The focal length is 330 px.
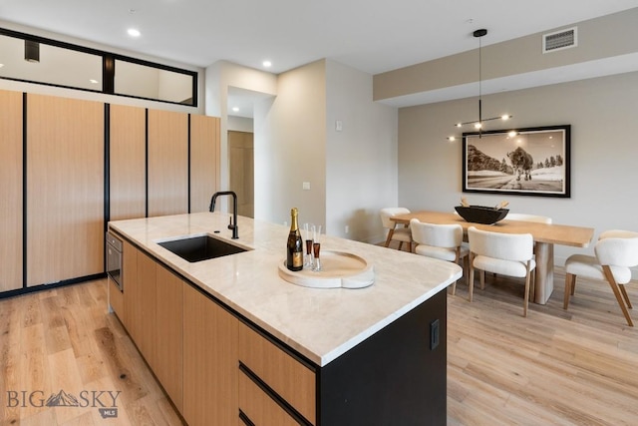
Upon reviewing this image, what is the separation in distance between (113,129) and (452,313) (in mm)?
4408

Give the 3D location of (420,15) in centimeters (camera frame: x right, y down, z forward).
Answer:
(111, -216, 357)

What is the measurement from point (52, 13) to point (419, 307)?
461cm

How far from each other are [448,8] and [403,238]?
2.73 metres

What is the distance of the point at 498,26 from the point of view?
3818mm

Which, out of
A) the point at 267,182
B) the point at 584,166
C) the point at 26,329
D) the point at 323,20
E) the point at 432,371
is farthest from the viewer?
the point at 267,182

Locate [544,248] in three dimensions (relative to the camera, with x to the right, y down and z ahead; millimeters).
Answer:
(2294, 365, 3312)

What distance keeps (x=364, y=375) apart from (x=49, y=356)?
8.32ft

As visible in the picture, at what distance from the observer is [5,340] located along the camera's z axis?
2.57m

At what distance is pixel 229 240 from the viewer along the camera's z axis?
2215 millimetres

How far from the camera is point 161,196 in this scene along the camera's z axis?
14.7 ft

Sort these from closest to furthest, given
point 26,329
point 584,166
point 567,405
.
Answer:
point 567,405 < point 26,329 < point 584,166

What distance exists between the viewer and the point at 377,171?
6.01 metres

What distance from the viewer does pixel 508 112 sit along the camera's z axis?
16.6ft

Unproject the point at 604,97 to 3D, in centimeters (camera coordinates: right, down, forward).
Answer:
(375, -152, 428)

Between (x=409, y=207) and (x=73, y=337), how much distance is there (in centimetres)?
543

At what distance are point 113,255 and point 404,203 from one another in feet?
16.7

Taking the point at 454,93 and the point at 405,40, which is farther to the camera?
the point at 454,93

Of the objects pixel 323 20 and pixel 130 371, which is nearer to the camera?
pixel 130 371

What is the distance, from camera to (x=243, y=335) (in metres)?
1.15

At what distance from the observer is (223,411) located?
4.24 feet

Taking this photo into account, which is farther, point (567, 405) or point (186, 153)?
point (186, 153)

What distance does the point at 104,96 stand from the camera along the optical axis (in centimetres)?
433
